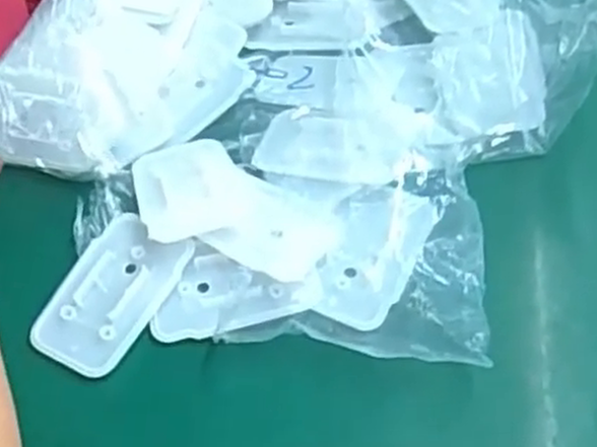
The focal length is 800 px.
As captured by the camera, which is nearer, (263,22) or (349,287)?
(349,287)

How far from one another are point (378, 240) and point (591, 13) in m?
0.14

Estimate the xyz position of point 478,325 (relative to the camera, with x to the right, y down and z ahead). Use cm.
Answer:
(6.5, 3.7, 29.4)

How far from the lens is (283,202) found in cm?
34.1

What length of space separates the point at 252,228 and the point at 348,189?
0.05 metres

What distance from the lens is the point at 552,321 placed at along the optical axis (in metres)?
0.32

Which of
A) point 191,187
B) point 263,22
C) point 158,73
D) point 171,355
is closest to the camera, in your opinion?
point 171,355

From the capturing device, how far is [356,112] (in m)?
0.37

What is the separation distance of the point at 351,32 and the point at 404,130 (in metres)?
0.08

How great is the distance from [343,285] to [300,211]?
3.7 cm

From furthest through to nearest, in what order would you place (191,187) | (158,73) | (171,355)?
(158,73) → (191,187) → (171,355)

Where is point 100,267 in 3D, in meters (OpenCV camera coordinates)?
(-0.082, 0.018, 0.328)

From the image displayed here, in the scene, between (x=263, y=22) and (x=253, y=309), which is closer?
(x=253, y=309)

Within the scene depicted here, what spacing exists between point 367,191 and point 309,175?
27 millimetres

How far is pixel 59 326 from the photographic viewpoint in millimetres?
321

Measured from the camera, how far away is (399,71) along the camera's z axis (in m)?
0.38

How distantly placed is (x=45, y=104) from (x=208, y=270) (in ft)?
0.38

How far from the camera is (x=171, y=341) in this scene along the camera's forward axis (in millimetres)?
316

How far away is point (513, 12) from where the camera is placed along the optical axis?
41.8cm

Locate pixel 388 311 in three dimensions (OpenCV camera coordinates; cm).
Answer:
(3.5, 3.4, 31.7)

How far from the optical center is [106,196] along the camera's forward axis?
1.157 feet

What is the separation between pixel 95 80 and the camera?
0.37 metres

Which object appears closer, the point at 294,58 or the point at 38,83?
the point at 38,83
